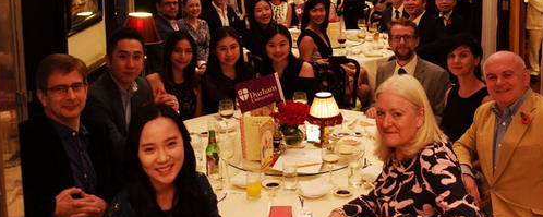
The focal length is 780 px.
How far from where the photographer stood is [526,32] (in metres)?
11.5

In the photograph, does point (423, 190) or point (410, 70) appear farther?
point (410, 70)

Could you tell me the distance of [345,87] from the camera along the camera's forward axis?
648 centimetres

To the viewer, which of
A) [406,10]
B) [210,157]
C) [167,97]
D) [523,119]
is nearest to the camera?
[523,119]

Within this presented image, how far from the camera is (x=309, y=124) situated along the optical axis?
430 centimetres

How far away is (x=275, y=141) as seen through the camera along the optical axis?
13.0ft

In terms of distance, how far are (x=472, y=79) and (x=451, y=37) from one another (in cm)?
32

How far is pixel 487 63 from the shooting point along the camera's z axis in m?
3.27

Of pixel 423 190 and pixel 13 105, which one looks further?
pixel 423 190

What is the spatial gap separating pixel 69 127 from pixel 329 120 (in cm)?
131

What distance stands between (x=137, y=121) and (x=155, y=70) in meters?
5.06

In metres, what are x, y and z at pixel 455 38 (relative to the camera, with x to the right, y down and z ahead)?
(1.11, -0.42, 4.63)

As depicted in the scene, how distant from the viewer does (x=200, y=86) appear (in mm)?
5346

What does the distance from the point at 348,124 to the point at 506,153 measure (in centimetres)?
159

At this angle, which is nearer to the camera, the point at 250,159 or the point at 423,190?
the point at 423,190

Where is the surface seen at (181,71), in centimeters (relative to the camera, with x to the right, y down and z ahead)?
(-60, -25, 524)

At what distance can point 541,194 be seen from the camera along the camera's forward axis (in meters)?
3.08

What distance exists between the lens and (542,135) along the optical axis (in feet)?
10.1

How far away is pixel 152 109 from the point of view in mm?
2630

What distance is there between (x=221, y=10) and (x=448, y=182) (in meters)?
7.43

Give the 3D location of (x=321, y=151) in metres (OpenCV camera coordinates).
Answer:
(0.26, 0.22, 3.99)

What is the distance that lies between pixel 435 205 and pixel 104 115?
83.1 inches

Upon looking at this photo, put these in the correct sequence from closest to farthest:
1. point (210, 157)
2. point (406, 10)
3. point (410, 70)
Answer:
1. point (210, 157)
2. point (410, 70)
3. point (406, 10)
